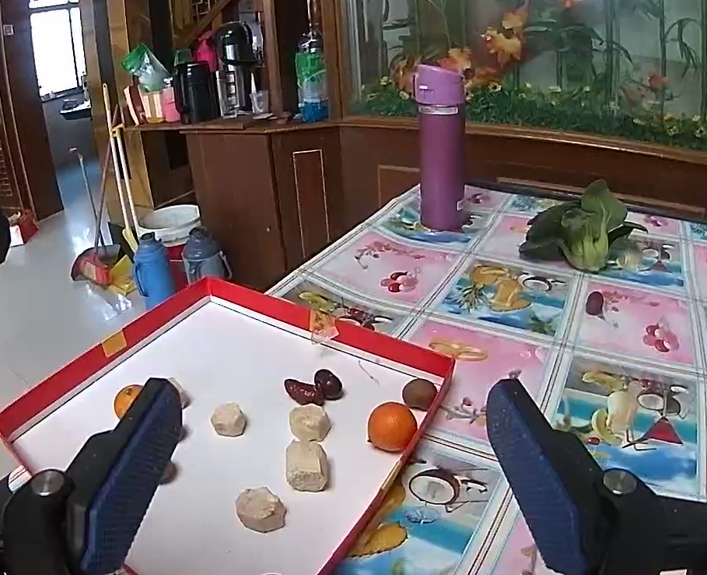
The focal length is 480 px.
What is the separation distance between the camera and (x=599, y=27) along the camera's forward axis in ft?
3.647

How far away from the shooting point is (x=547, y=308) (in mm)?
463

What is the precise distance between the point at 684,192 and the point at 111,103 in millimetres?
2251

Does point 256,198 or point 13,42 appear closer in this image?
point 256,198

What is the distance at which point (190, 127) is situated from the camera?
1.642 m

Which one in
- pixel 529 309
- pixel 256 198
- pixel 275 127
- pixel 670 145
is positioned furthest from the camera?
pixel 256 198

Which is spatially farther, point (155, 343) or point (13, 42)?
point (13, 42)

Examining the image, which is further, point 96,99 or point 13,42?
point 13,42

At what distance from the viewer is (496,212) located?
27.24 inches

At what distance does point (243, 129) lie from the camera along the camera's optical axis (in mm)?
1555

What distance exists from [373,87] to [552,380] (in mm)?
1389

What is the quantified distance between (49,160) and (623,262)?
150.60 inches

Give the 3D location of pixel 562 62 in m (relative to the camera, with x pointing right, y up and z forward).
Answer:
(0.636, 0.660, 1.223)

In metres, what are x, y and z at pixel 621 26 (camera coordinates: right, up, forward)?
(0.791, 0.737, 1.081)

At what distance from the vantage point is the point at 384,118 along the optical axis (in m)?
1.508

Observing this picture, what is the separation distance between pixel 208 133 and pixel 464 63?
0.937 meters

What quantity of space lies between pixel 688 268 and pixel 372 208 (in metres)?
1.241

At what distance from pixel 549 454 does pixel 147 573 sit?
0.244 m

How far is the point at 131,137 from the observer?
1.937 metres

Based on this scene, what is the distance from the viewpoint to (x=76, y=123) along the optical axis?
12.477 feet

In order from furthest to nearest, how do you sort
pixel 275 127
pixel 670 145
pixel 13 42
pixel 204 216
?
pixel 13 42 > pixel 204 216 > pixel 275 127 > pixel 670 145

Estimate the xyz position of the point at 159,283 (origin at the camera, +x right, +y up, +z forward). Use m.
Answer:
(-0.740, 0.008, 1.733)

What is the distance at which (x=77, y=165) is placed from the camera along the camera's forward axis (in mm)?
3829
